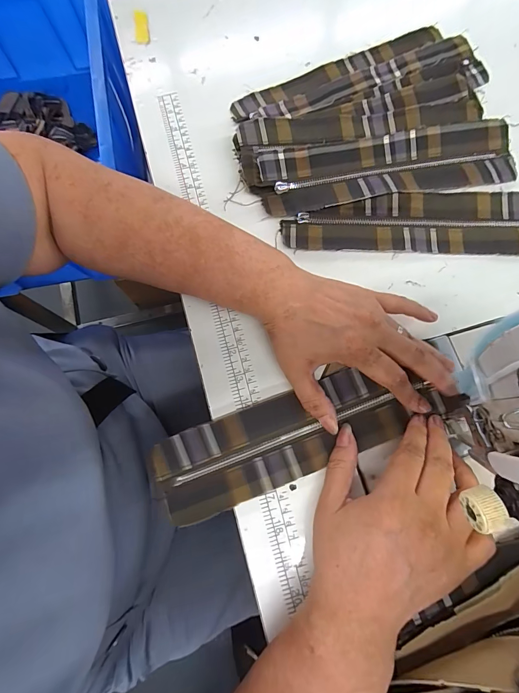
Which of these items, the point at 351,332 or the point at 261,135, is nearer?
the point at 351,332

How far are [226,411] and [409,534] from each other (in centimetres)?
16.1

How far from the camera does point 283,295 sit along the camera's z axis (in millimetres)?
274

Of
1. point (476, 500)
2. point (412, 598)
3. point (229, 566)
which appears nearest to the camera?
point (476, 500)

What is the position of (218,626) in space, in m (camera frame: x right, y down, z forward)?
(-0.050, 0.342, 0.415)

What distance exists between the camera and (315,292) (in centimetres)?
28.0

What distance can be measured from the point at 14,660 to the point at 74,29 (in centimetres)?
91.6

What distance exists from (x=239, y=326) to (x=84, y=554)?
20.6 centimetres

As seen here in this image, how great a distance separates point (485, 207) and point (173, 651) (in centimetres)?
61.1

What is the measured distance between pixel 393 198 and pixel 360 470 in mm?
260

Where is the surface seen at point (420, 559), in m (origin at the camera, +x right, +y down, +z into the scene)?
(0.104, 0.138, 0.221)

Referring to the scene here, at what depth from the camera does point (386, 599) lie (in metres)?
0.22

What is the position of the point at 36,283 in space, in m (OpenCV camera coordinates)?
(-0.383, -0.108, 0.588)

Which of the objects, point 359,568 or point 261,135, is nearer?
point 359,568

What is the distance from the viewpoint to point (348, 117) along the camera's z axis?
35.4 centimetres

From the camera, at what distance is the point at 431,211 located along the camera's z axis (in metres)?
0.34

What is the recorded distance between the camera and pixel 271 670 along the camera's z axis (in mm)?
219

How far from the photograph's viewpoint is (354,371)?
29.7 centimetres

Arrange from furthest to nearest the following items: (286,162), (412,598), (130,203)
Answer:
(286,162) > (130,203) > (412,598)

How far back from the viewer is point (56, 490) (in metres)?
0.23

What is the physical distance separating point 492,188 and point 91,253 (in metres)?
0.39

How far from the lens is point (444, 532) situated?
0.730 feet

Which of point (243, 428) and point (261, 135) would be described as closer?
point (243, 428)
